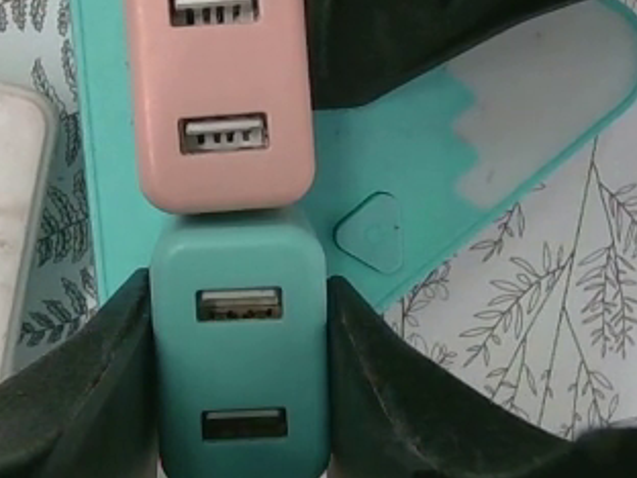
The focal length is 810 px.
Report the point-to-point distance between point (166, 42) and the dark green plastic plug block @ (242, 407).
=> Around 5.5 centimeters.
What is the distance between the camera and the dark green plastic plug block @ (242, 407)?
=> Around 12.1 centimeters.
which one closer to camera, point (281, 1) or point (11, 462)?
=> Point (11, 462).
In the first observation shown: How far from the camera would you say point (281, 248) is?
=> Around 11.8 centimeters.
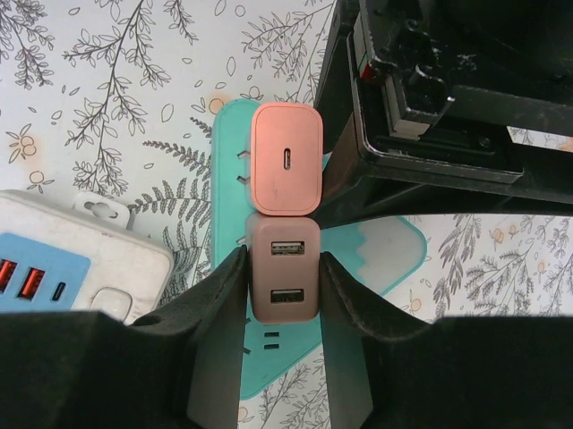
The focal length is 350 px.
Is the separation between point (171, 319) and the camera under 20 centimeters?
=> Yes.
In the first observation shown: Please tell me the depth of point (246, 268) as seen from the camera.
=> Around 11.8 centimeters.
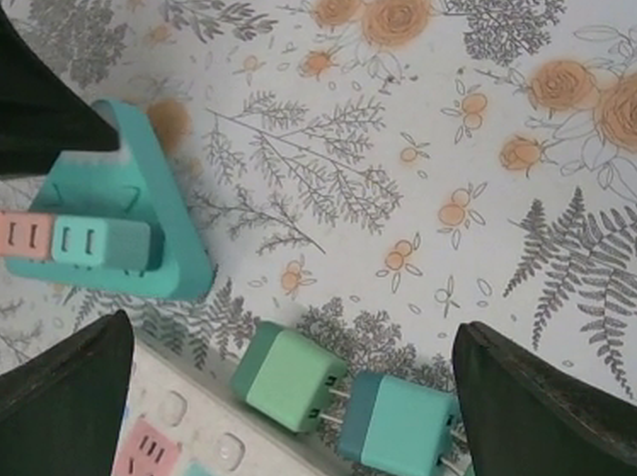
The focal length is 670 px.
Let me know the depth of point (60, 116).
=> Around 37.5 centimeters.
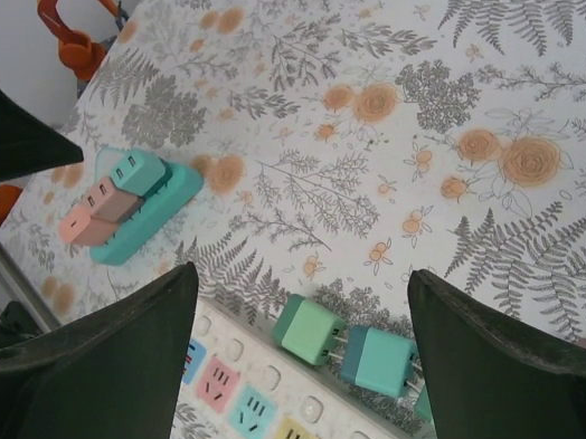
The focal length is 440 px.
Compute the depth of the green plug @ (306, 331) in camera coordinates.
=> Around 33.7 centimeters.
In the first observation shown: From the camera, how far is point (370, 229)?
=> Around 16.1 centimeters.
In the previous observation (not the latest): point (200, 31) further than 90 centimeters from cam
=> No.
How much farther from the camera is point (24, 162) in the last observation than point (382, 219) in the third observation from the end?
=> 14.8 centimeters.
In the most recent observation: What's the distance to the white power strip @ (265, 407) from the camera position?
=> Around 33.0 centimeters.
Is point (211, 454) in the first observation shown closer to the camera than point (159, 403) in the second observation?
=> No.
